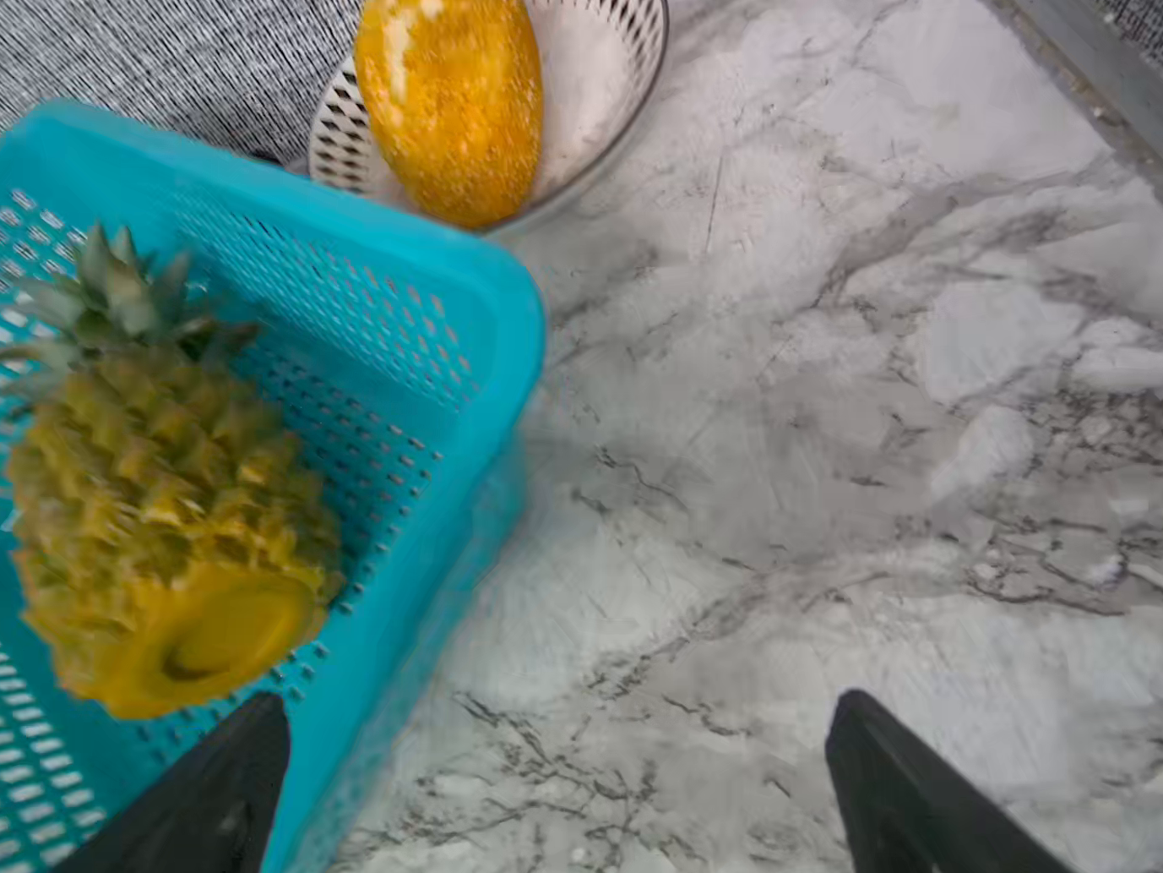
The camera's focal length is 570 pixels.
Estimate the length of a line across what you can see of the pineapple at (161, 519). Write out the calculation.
Actual span ≈ 18.4 cm
Opposite edges: (59, 278), (233, 690)
Span in the image = √((233 - 59)² + (690 - 278)²) = 447 px
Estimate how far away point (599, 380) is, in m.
0.25
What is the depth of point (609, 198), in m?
0.29
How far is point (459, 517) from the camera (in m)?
0.13
